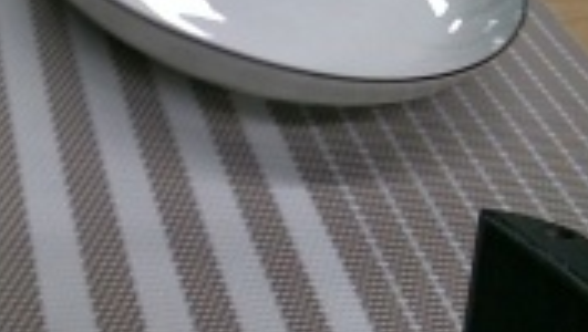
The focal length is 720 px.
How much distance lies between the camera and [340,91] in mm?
209

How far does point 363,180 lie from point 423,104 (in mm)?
50

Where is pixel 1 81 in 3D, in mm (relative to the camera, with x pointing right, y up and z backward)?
(-85, 25, -200)

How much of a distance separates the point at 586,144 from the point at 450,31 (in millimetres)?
60

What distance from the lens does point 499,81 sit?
0.920 ft

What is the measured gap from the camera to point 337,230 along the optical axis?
0.202 m

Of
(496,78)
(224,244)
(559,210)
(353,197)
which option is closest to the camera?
(224,244)

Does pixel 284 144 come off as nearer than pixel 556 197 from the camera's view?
Yes

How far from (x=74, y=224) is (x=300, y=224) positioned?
61 mm

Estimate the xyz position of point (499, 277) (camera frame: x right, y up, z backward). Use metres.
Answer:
(0.026, -0.015, -0.099)

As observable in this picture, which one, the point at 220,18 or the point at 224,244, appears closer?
the point at 224,244

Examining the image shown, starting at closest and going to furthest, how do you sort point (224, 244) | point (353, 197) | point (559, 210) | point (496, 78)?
point (224, 244)
point (353, 197)
point (559, 210)
point (496, 78)

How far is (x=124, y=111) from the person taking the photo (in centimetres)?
20.7

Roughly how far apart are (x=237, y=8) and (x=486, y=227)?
0.178 meters

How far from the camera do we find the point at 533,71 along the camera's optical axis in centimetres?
29.2

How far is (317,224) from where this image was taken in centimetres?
20.1

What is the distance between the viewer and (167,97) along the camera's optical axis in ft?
0.713

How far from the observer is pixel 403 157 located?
23.3 centimetres

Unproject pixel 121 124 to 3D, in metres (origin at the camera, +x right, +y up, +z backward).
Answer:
(-0.050, 0.012, -0.203)

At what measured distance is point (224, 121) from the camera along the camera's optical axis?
8.58 inches

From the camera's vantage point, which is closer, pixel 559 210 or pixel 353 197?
pixel 353 197

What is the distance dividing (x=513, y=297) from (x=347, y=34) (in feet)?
0.607
